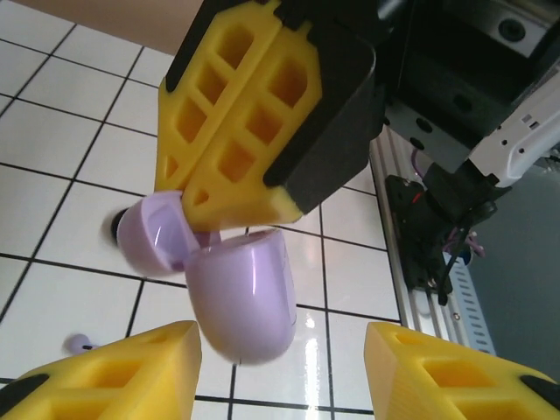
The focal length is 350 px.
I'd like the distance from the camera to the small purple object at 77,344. Roughly 28.8 centimeters
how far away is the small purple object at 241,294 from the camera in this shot Roughly 7.2 centimeters
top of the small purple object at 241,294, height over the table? Roughly 27.7 centimeters
